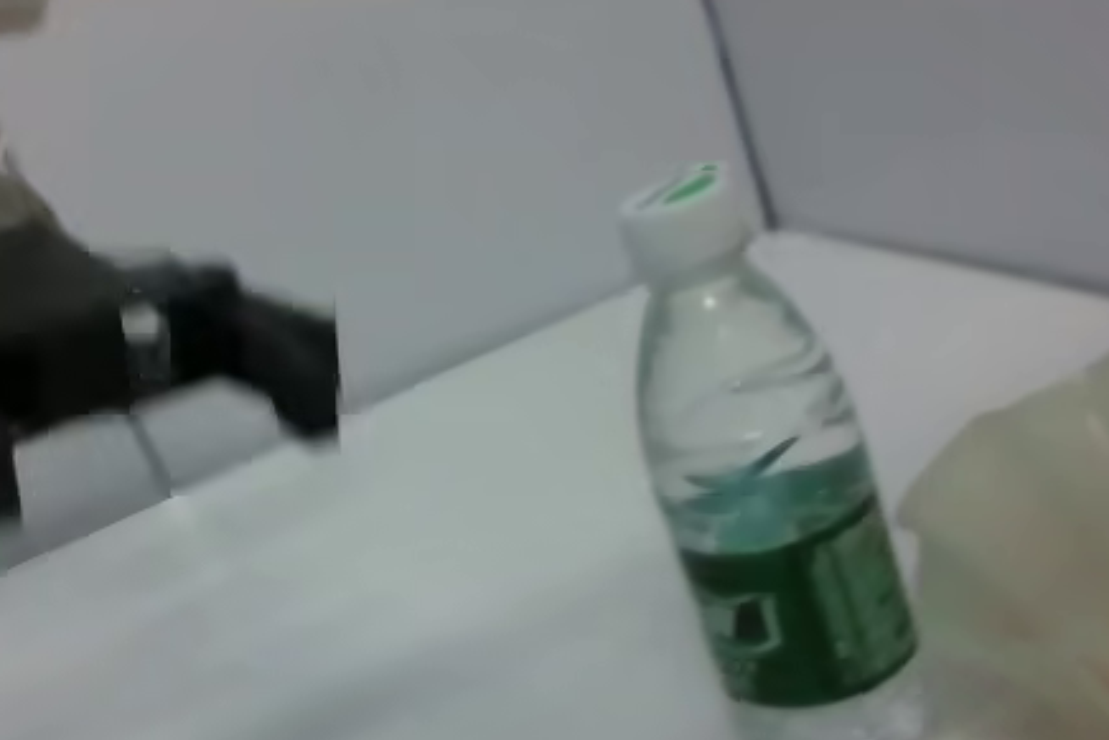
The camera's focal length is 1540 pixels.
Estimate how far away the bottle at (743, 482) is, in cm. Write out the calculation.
Real size ≈ 5.7 cm
Endpoints: (664, 510), (863, 441)
Apparent size = √((863 − 664)² + (510 − 441)²) = 211 px
Depth = focal length × real size / apparent size = 1540 × 5.7 / 211 = 41.6 cm
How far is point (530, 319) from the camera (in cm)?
94.1
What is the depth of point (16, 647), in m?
0.757
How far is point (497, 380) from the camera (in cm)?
87.6
